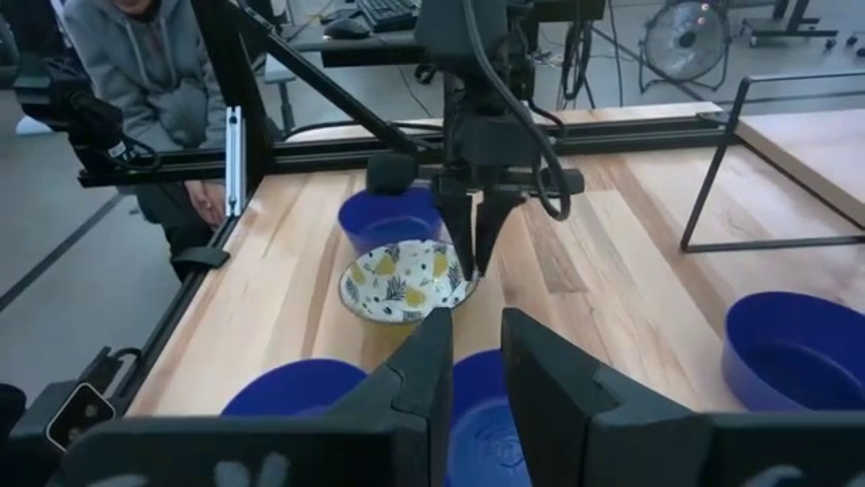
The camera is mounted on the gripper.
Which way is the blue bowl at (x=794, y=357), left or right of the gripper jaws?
For the blue bowl at (x=794, y=357), it's right.
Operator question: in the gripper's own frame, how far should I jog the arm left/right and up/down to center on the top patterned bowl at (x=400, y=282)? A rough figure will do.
It's 4 centimetres to the left and 12 centimetres down in the gripper's frame.
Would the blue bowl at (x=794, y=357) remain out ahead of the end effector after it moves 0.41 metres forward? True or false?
False
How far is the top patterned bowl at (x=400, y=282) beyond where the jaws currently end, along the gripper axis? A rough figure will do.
Around 27 centimetres to go.
